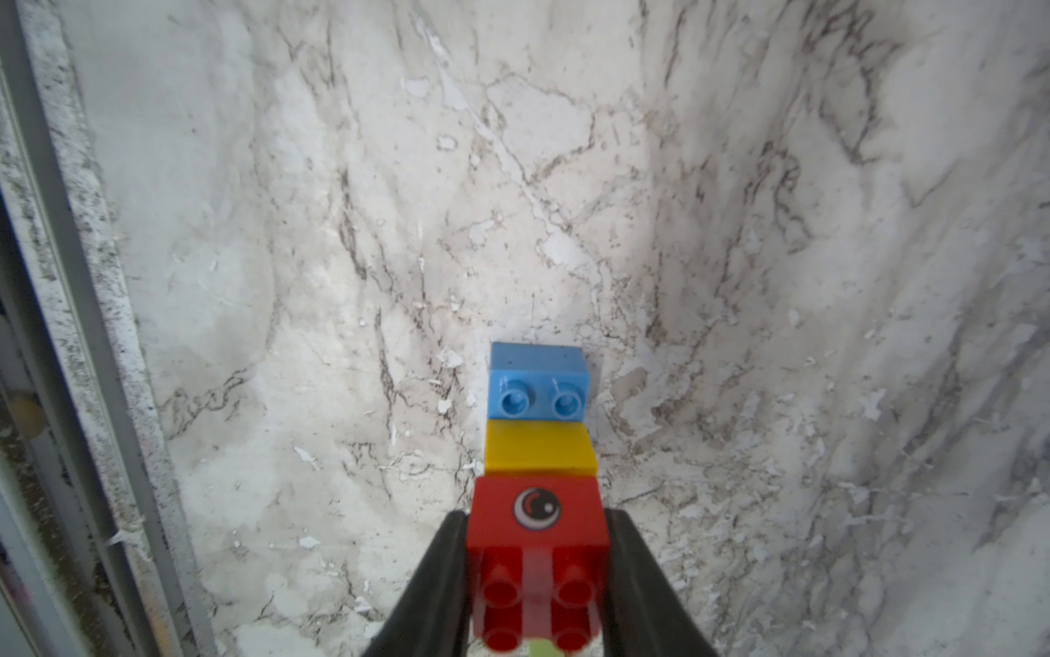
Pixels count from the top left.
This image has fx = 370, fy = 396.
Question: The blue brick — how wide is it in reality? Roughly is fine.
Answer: ~31mm

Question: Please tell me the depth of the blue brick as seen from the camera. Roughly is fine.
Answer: ~113mm

